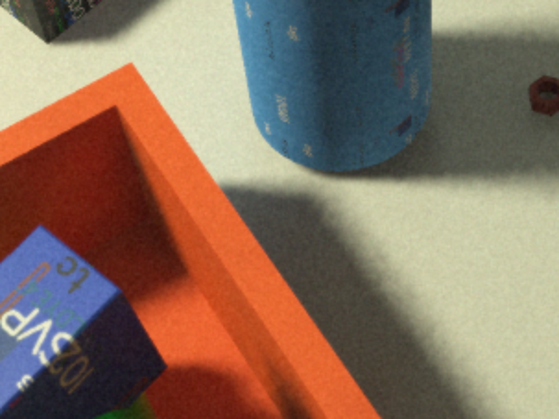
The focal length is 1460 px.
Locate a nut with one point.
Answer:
[547, 85]

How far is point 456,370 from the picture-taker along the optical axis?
1.655 ft

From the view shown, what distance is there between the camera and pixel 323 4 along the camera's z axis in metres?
0.461

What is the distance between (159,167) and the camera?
1.537ft

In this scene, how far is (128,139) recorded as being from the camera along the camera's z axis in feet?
1.633

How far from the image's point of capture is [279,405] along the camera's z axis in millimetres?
490

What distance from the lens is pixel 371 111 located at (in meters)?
0.515
